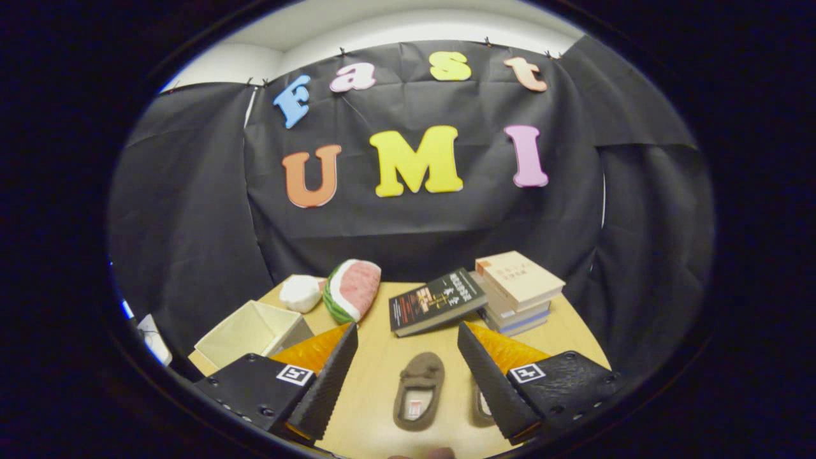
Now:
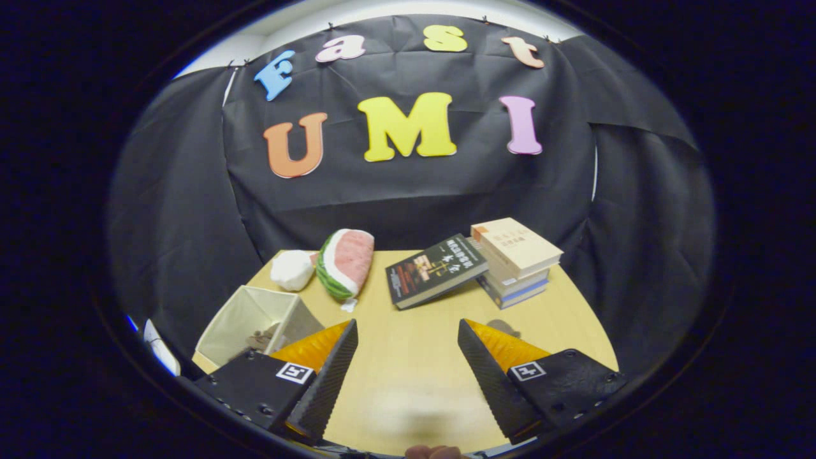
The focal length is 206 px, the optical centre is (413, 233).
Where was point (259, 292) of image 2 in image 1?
[266, 308]
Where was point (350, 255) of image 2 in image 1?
[356, 285]
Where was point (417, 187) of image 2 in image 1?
[425, 221]
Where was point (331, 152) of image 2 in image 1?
[345, 185]
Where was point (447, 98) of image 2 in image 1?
[453, 132]
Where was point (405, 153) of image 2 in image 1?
[414, 189]
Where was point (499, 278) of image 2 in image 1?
[497, 310]
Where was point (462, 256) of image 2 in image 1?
[462, 290]
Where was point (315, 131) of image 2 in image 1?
[330, 163]
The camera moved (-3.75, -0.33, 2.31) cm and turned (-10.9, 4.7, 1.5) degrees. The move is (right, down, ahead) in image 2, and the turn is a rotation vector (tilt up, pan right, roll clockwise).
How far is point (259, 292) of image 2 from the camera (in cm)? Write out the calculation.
Same point in image 1: (266, 308)
Lens distortion: too large to triangulate
Depth by eye ~ 35.4 cm
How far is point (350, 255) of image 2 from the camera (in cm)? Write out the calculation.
Same point in image 1: (356, 285)
Lens distortion: too large to triangulate
Depth by eye ~ 56.1 cm
